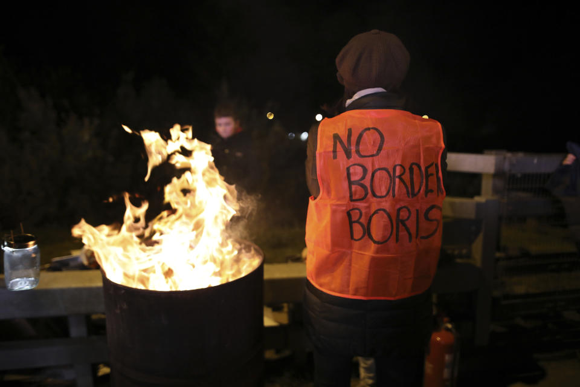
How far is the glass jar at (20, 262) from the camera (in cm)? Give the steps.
Opposite edges: (19, 234), (23, 290)
Physical size: about 38.5 cm
Size in pixels = sqrt((23 - 19)^2 + (290 - 234)^2) = 56 px
Focal length: about 400 px
Distance = focal length * physical size / size in pixels = 400 * 38.5 / 56 = 275.0 cm
